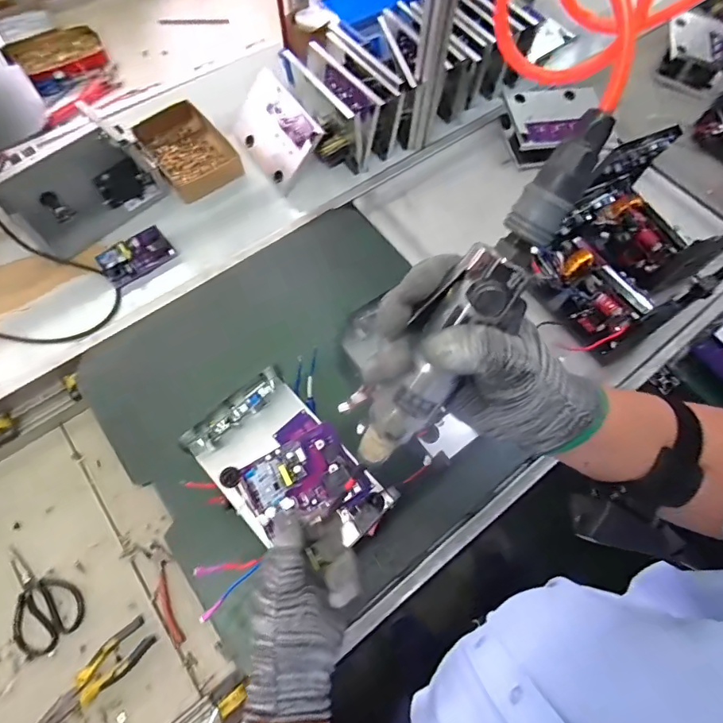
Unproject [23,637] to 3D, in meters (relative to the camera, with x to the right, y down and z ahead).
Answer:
(-0.497, 0.404, 0.688)

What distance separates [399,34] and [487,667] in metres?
1.083

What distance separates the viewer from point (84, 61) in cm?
115.3

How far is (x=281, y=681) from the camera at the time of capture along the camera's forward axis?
35.5cm

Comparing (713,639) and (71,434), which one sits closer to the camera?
(713,639)

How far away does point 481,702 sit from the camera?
33.6 cm

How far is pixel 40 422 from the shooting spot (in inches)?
31.18

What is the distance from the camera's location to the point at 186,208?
94.3cm

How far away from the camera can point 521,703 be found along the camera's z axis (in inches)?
12.18

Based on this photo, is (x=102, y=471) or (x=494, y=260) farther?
(x=102, y=471)

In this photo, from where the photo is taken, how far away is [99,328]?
0.813 m

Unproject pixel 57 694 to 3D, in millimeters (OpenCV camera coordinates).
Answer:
(-424, 464, 656)

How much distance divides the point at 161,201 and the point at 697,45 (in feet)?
4.167

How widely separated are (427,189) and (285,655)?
2.786 ft

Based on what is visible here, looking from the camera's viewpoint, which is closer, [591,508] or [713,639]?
[713,639]

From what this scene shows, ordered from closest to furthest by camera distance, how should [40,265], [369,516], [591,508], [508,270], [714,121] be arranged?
[508,270] < [591,508] < [369,516] < [40,265] < [714,121]

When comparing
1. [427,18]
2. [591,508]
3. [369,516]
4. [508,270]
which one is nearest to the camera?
[508,270]

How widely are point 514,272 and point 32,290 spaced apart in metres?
0.973

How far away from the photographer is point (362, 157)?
92.2 cm

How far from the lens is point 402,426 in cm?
31.2

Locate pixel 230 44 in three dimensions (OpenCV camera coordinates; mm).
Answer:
(-346, -842, 1182)

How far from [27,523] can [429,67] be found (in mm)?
1039

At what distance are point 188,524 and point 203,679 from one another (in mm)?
220
